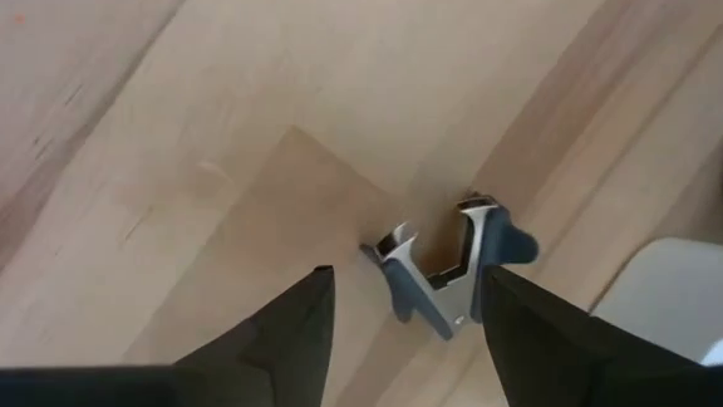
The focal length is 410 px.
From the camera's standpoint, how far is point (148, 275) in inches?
5.42

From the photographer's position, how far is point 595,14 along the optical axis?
0.15 m

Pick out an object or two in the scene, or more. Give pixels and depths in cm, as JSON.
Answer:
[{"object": "small dark grey staple remover", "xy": [446, 276], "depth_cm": 14.7}]

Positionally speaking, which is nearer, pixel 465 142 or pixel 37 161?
pixel 37 161

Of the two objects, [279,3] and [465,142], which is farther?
[465,142]

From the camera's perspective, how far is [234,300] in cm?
14.6

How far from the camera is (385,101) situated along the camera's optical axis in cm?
14.4

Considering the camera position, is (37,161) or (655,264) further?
(655,264)

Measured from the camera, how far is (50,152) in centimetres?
12.4

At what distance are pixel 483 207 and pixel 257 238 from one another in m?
0.08

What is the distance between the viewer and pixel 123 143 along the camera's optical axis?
0.13 m

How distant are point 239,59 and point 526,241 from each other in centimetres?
12.0

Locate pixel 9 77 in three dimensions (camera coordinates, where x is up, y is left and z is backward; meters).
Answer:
(0.036, 0.100, -0.118)

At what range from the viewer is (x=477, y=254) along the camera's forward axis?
0.14 metres

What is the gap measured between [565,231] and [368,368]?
0.334 feet

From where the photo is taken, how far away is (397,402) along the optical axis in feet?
0.56

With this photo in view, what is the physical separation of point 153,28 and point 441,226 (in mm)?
117

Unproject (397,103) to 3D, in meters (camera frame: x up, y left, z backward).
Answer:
(0.035, -0.013, -0.145)
